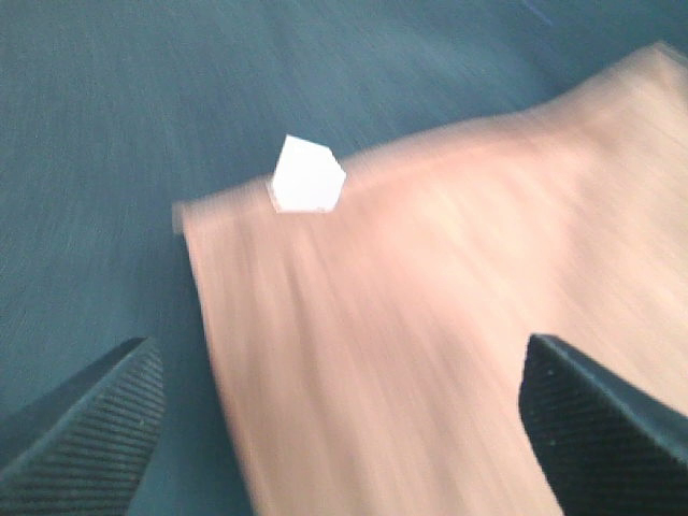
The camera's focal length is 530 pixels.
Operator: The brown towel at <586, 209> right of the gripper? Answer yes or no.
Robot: yes
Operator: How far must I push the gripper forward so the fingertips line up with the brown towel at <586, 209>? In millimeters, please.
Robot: 178
